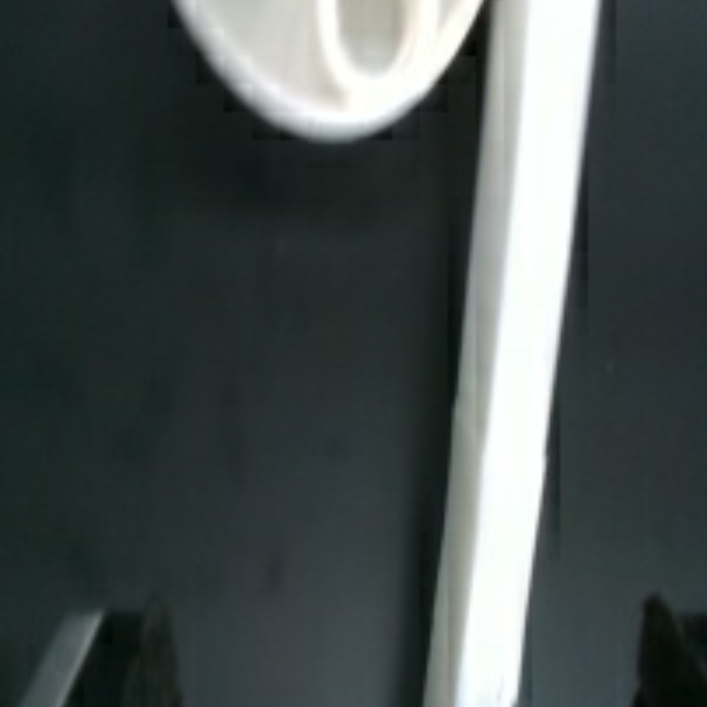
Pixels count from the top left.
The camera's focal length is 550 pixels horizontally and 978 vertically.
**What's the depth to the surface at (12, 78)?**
Maybe 0.171 meters.

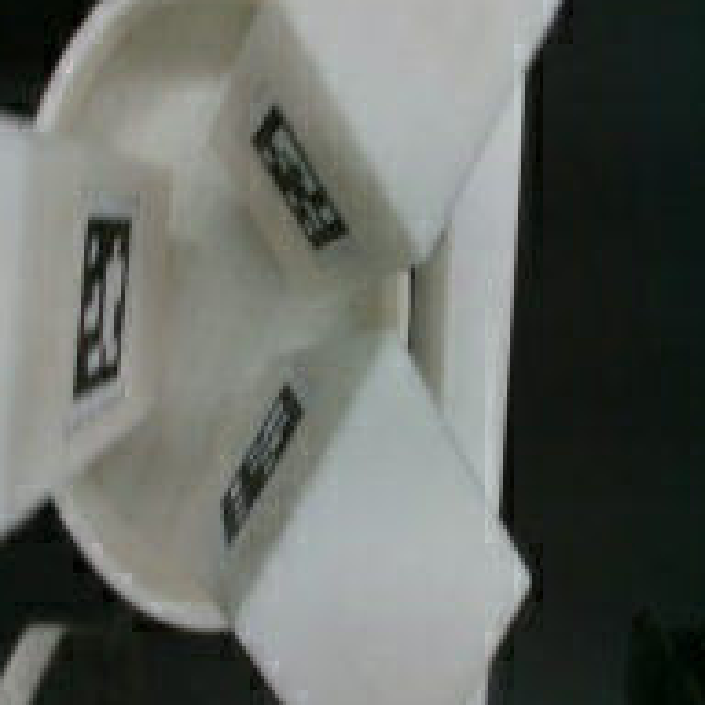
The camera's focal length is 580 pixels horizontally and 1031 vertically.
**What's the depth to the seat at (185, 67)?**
Maybe 0.159 meters.

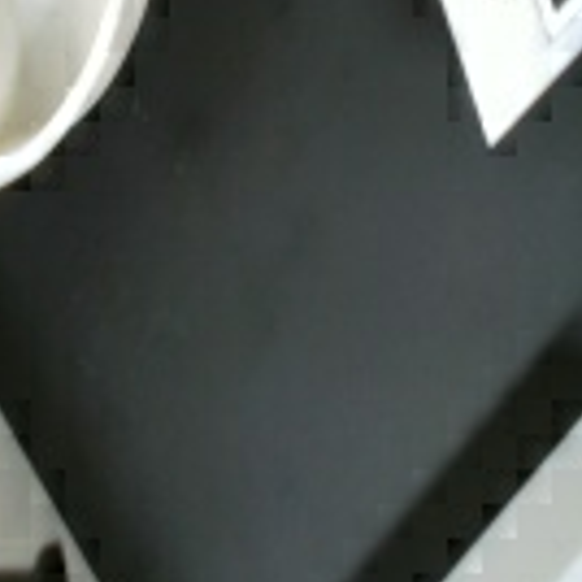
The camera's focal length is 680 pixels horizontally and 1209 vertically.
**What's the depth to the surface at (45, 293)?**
Maybe 0.205 meters.

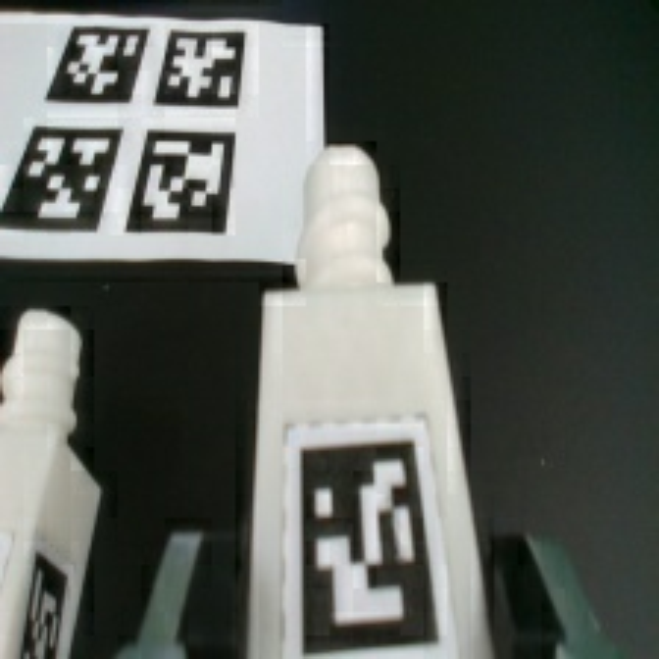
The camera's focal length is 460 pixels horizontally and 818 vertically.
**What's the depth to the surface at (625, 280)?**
Maybe 0.228 meters.

